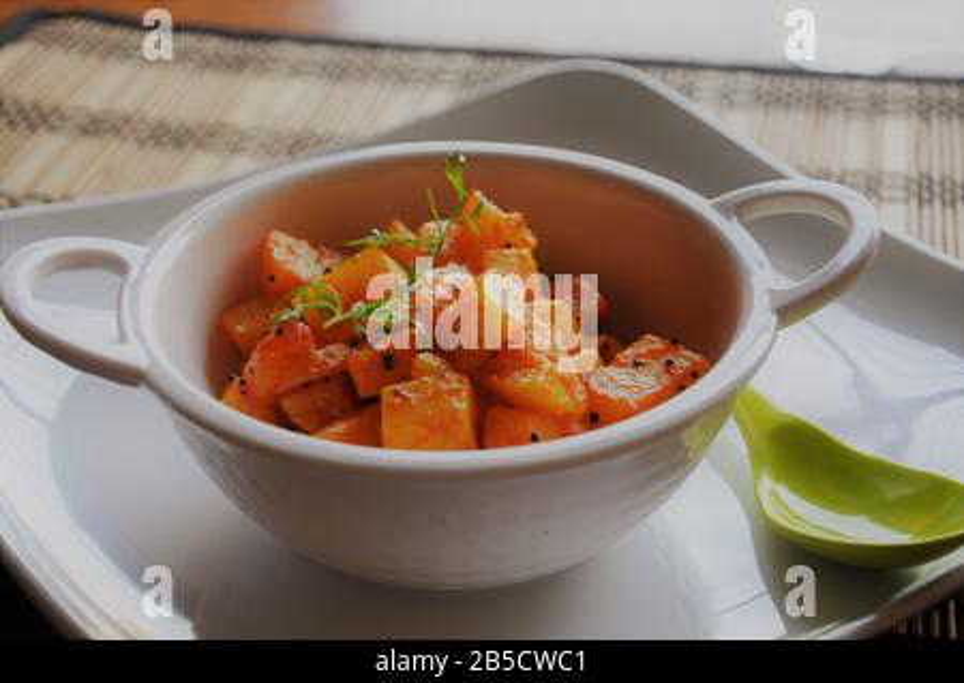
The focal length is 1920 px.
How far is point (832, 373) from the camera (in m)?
0.417
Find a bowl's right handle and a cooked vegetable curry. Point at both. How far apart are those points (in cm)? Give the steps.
Bowl's right handle: pixel (812, 206), depth ≈ 38.1 cm
Cooked vegetable curry: pixel (427, 382), depth ≈ 35.7 cm
Gap across the image ≈ 8.3 cm
Depth gap = 38.1 − 35.7 = 2.4 cm
Total distance = √(gap across the image² + depth gap²) = √(8.3² + 2.4²) = 8.6 cm
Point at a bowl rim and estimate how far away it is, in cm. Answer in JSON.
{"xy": [463, 461], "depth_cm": 32.4}
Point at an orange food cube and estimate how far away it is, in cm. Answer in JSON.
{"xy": [624, 392], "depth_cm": 36.0}
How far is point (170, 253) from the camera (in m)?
0.384
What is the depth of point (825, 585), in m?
0.358
